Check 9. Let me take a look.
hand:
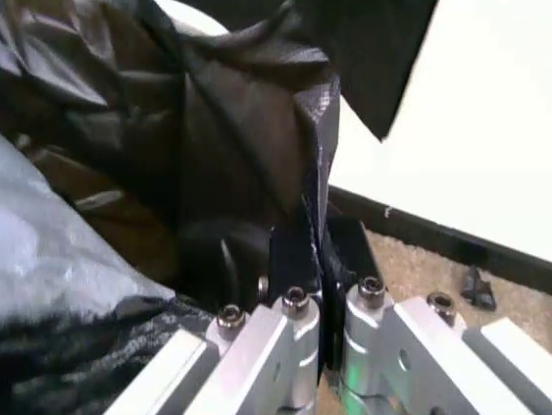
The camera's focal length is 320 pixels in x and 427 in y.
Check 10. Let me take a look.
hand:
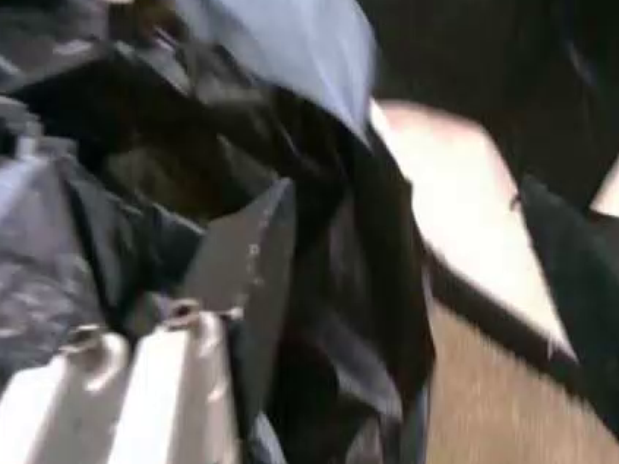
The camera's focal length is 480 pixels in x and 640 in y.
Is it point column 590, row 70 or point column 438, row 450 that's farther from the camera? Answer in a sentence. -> Point column 438, row 450 is the more distant one.
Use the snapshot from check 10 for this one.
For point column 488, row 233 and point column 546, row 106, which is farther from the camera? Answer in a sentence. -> That's point column 488, row 233.
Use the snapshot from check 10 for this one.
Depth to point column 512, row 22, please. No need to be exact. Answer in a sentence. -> It's roughly 0.40 metres from the lens.
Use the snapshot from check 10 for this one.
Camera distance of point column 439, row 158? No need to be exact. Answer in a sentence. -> It's about 0.54 metres away.
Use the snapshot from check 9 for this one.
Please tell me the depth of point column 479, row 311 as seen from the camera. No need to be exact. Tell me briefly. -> Close to 0.49 metres.
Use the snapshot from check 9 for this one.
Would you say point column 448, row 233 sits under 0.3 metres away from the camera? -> no
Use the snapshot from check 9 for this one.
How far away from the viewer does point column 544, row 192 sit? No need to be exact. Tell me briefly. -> Close to 0.41 metres.
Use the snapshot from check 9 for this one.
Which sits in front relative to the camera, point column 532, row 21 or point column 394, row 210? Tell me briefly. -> Point column 532, row 21.
